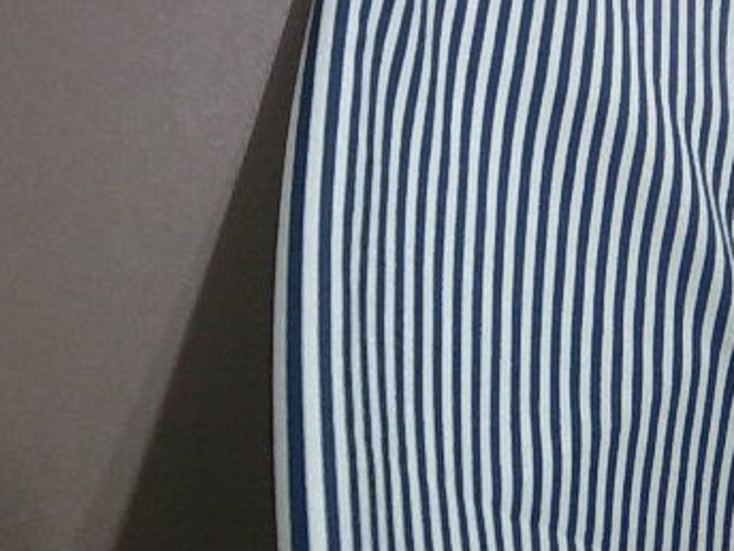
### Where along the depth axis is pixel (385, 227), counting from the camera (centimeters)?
Approx. 22.7 centimetres

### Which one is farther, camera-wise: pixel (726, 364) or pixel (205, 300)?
Pixel (726, 364)

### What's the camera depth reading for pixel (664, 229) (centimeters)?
Approx. 26.5 centimetres

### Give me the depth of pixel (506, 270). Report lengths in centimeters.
Approx. 24.2 centimetres

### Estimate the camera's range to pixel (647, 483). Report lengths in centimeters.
Approx. 25.2 centimetres

